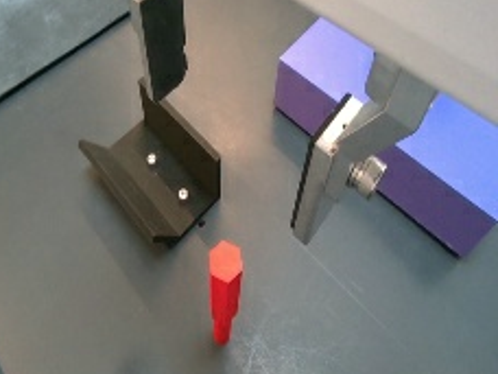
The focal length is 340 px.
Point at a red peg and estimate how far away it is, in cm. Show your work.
Pixel: (226, 259)
Endpoints: (210, 293), (239, 293)
Size in the image = 239 - 210 = 29 px
Actual size ~ 1.9 cm
Distance from the camera = focal length * actual size / size in the image = 340 * 1.9 / 29 = 22.3 cm
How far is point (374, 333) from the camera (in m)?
0.296
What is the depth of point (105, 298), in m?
0.312
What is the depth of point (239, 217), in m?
0.347
